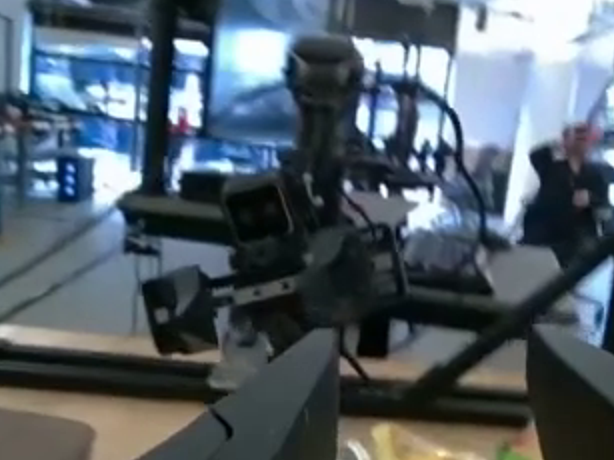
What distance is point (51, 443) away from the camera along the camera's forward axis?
0.46 meters

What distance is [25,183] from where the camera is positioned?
545.8cm

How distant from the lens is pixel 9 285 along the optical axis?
3.94 m

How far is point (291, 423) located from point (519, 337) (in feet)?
2.13

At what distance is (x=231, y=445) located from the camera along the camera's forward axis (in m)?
0.07

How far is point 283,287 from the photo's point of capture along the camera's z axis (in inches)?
17.76

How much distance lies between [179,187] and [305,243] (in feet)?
2.55

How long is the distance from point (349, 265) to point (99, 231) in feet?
17.09

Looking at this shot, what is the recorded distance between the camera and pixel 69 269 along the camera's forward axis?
4331 millimetres

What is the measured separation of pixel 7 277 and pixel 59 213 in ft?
5.50

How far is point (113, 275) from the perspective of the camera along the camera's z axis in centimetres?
431.2

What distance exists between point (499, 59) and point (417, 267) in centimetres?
419.1

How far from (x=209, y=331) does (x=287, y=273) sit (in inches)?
2.59

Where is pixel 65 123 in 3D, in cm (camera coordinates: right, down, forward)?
(-194.5, -86.7, 546.2)

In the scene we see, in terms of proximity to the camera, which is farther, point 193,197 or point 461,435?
point 193,197

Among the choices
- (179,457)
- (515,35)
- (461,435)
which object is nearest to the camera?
(179,457)

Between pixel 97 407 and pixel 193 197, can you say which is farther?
pixel 193 197

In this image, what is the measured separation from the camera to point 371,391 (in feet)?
2.32

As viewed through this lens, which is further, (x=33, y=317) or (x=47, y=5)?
(x=47, y=5)

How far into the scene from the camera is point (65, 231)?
17.439ft

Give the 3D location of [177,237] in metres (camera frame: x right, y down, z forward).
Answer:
(-0.218, 0.012, 1.132)

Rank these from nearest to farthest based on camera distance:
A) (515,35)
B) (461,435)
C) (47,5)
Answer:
(461,435) < (515,35) < (47,5)

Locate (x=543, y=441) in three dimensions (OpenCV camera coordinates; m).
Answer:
(0.036, 0.032, 0.096)
